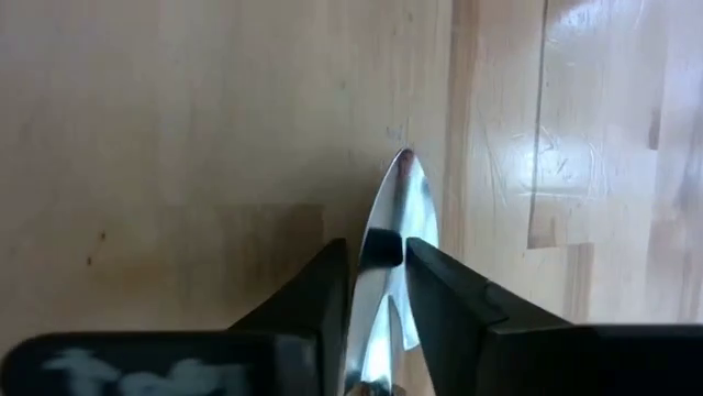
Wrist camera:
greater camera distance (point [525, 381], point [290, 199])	point [290, 199]
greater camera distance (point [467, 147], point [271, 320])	point [467, 147]
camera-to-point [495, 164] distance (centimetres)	14.7
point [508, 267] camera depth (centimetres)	15.8
